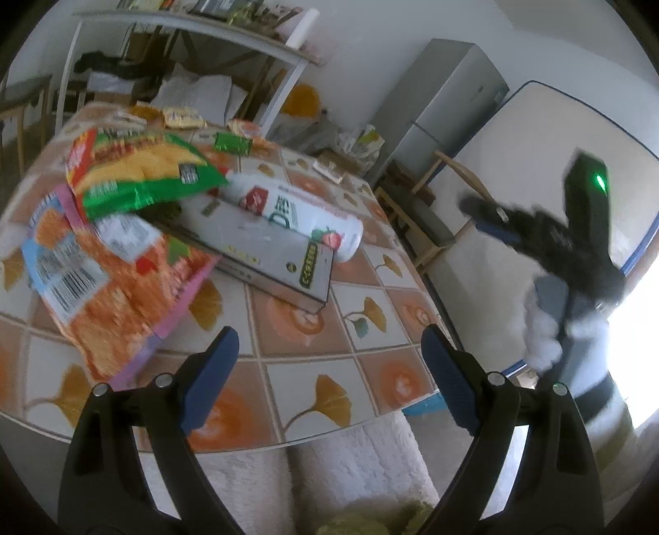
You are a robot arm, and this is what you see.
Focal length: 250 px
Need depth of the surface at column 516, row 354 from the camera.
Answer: 101.4 cm or so.
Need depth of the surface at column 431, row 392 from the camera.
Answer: 25.8 cm or so.
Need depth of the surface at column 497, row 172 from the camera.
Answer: 136.2 cm or so.
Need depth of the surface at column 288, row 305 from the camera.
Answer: 24.6 cm or so.
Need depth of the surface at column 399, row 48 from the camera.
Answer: 157.4 cm or so.
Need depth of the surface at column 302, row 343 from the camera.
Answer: 22.2 cm or so.
